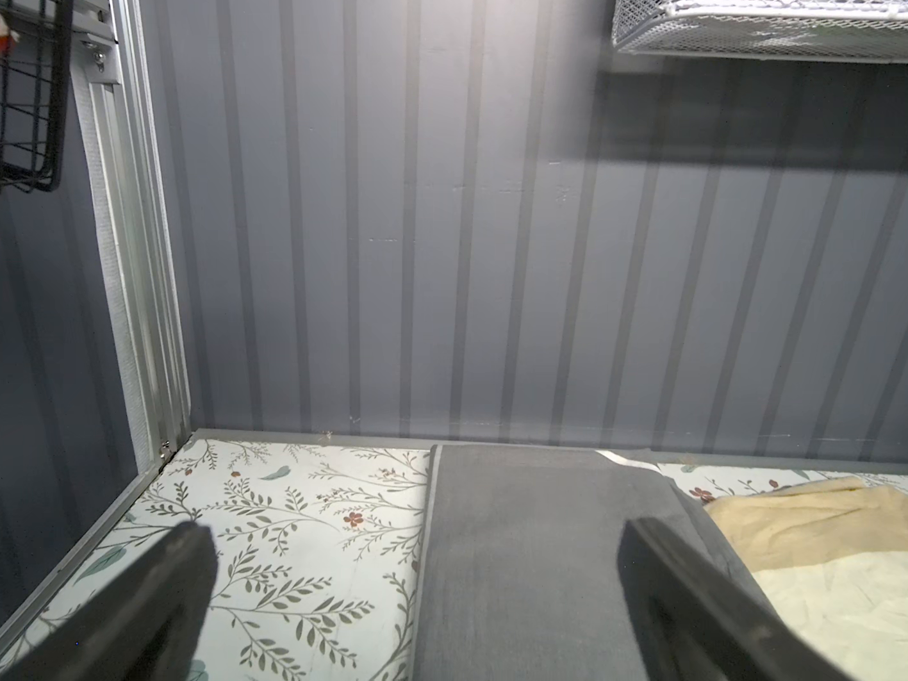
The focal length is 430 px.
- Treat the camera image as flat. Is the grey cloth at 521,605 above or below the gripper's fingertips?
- In the camera image, the grey cloth at 521,605 is below the gripper's fingertips.
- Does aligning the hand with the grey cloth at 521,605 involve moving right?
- Yep
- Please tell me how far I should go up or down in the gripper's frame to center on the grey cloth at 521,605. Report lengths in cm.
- The up/down move of the end effector in its own frame that lines it up with the grey cloth at 521,605 is 19.1 centimetres down.
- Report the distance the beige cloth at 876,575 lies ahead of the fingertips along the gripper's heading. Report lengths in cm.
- Only counting the approach direction, the beige cloth at 876,575 is forward of the fingertip plane by 12.5 centimetres.
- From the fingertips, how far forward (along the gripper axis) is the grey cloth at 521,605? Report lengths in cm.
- In the pointing direction, the distance still to close between the jaws and the grey cloth at 521,605 is 9.3 centimetres.
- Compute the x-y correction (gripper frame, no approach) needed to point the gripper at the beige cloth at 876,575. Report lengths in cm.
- The sideways and vertical offset from the gripper's axis to the beige cloth at 876,575 is 33.0 centimetres to the right and 21.6 centimetres down.
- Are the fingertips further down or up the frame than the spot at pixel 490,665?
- In the frame, the fingertips appear further up.
